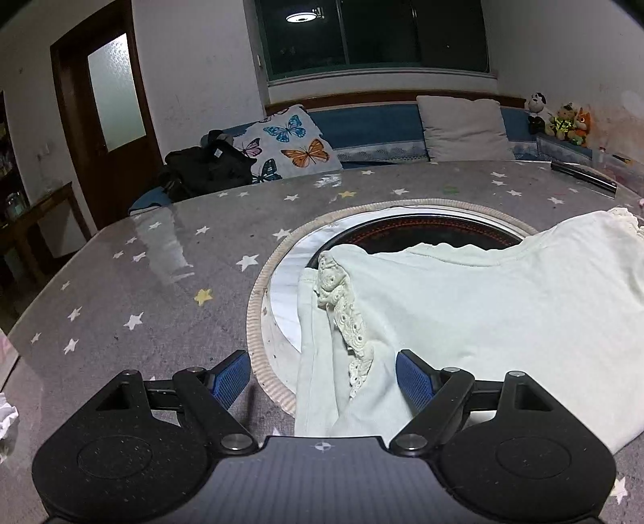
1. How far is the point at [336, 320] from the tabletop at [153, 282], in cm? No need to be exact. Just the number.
22
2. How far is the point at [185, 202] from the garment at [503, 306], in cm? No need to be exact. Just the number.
55
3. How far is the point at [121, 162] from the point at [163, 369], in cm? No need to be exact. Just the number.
246
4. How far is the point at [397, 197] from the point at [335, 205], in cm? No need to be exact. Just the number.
8
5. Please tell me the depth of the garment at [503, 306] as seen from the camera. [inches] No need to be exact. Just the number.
8
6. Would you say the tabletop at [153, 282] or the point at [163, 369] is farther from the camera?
tabletop at [153, 282]
